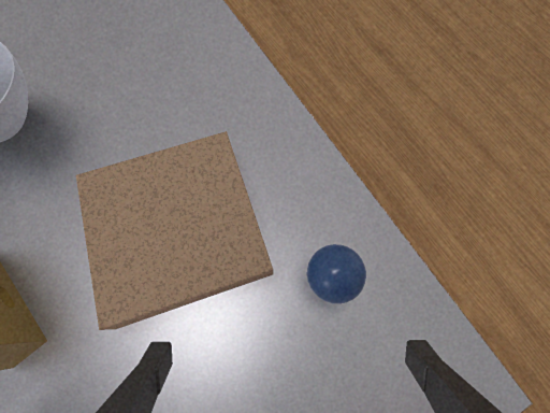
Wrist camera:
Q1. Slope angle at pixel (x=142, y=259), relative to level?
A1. 0°

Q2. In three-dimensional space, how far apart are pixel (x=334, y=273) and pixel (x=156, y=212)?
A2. 157 millimetres

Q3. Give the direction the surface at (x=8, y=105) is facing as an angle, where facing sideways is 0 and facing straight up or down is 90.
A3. 10°

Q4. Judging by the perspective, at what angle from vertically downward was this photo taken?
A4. 20°

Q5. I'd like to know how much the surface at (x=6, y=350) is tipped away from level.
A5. 90°

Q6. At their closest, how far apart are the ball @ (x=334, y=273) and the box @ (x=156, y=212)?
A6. 28 millimetres

